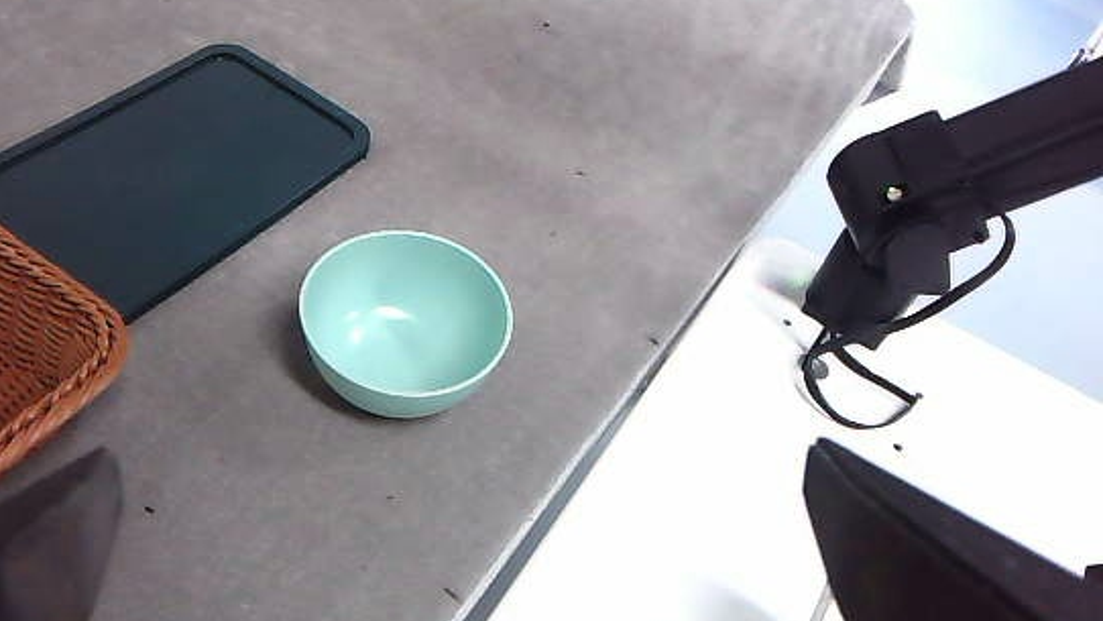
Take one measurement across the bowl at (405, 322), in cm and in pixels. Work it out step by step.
True size ~ 11.4 cm
Edge pixels: (405, 231), (405, 418)
Size in pixels = 418 - 231 = 187 px
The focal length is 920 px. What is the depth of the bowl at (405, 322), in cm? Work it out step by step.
Depth = focal length * true size / size in pixels = 920 * 11.4 / 187 = 56.1 cm
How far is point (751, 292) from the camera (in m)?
0.656
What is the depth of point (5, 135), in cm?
63.5
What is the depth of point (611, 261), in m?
0.650
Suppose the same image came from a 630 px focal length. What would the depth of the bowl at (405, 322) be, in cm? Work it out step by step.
Depth = focal length * true size / size in pixels = 630 * 11.4 / 187 = 38.4 cm
